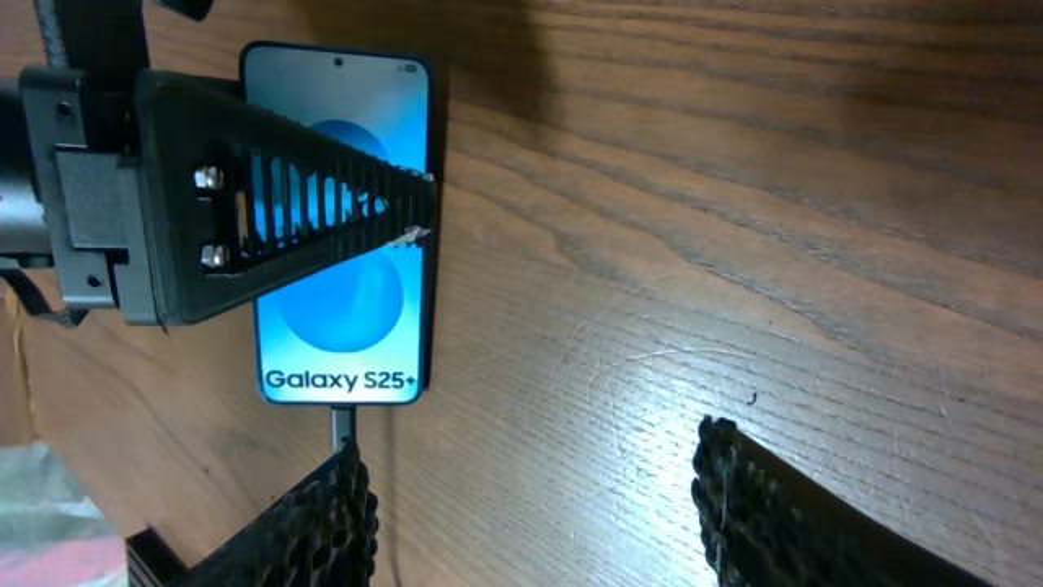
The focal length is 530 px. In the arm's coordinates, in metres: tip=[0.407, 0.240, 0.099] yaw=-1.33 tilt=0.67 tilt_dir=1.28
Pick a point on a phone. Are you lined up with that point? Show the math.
Phone: at (343, 325)
Spot straight below the gripper: (692, 364)
Offset right in the picture ≈ -0.147 m
Offset up in the picture ≈ 0.003 m
Picture right, in the arm's axes = (cos(yaw), sin(yaw)) = (cos(-1.33), sin(-1.33)) = (0.238, -0.971)
Picture up, in the arm's axes = (-sin(yaw), cos(yaw)) = (0.971, 0.238)
Move = offset right × picture right + offset up × picture up = -0.147 × (0.238, -0.971) + 0.003 × (0.971, 0.238) = (-0.032, 0.143) m
Goal = tip + move = (0.407, 0.240) + (-0.032, 0.143) = (0.375, 0.383) m
Length of the move = √((-0.032)² + 0.143²) = 0.147 m
Lined up (within 0.02 m)? 0.147 ≥ 0.02, so no
